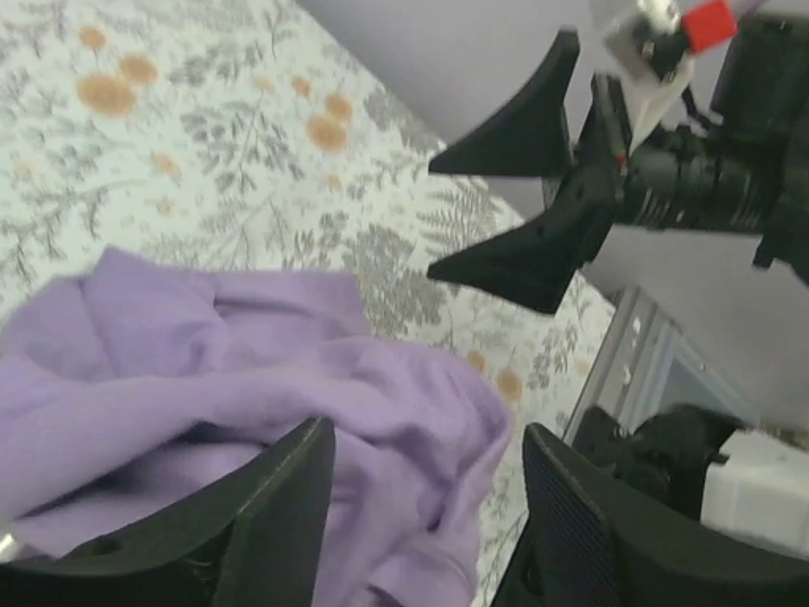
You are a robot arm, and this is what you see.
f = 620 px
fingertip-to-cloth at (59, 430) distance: 199 millimetres
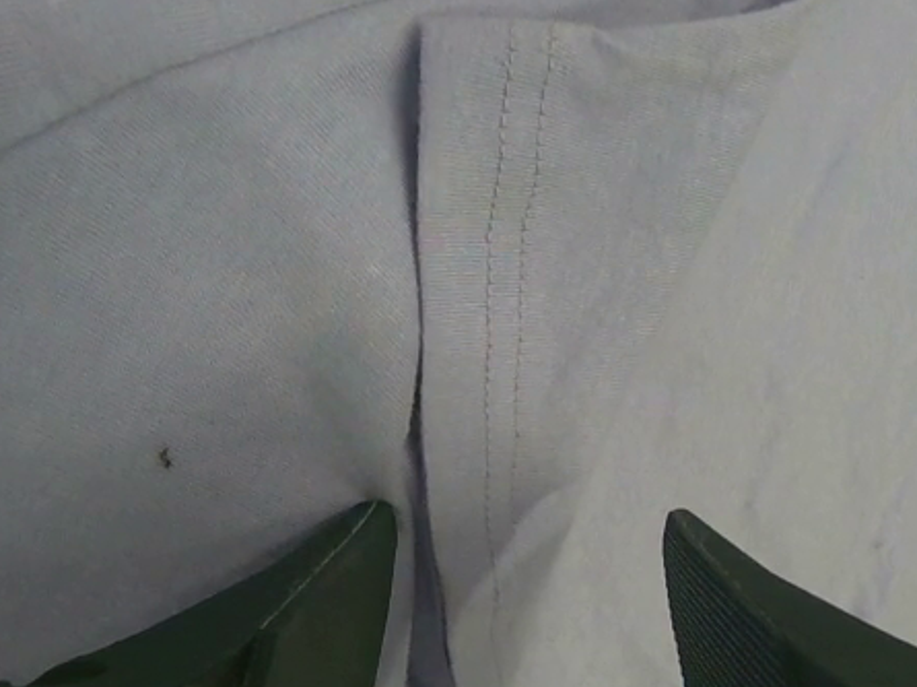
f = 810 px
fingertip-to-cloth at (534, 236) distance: 51 millimetres
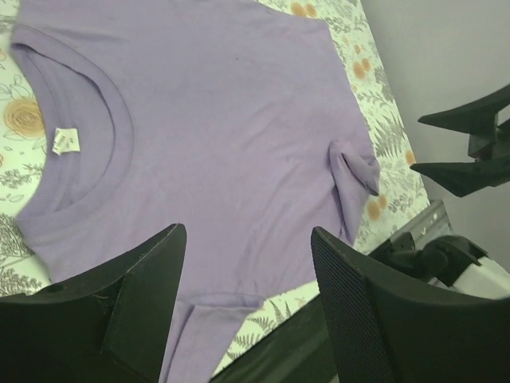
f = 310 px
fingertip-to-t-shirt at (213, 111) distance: 313 millimetres
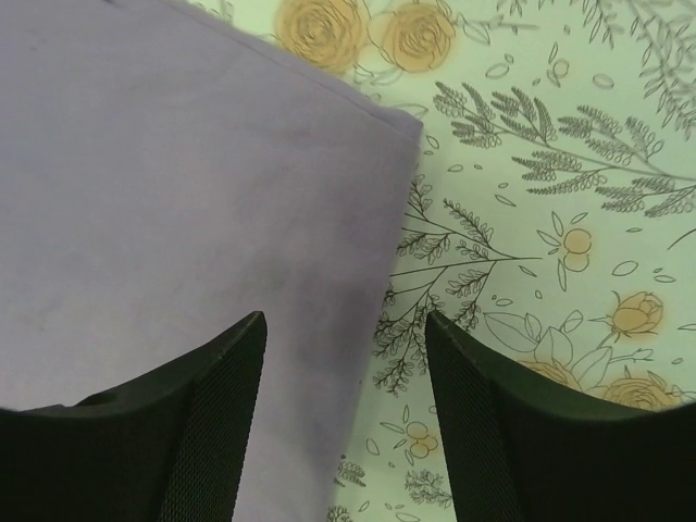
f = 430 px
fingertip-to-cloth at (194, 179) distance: 101 millimetres
